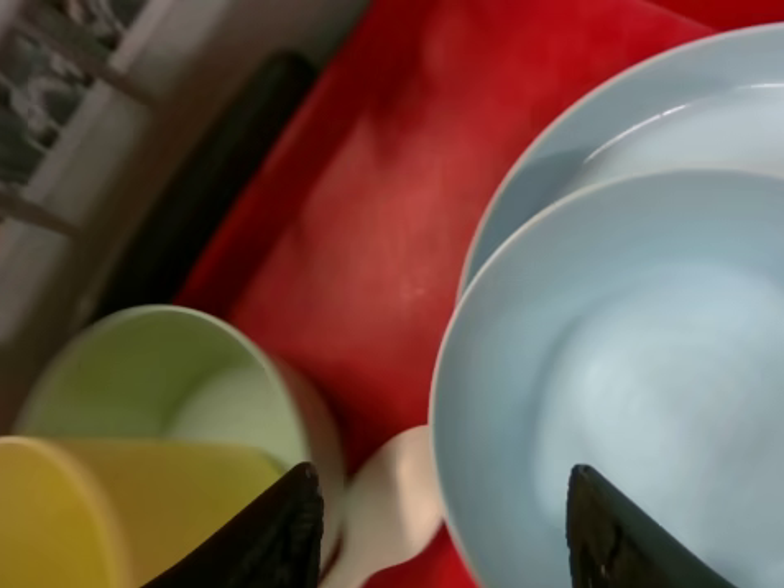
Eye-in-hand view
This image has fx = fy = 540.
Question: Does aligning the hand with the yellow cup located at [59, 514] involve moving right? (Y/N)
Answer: N.

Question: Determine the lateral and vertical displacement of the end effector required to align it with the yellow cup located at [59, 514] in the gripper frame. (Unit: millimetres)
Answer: 109 millimetres left; 48 millimetres down.

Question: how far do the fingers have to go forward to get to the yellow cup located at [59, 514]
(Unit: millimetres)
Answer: 38 millimetres.

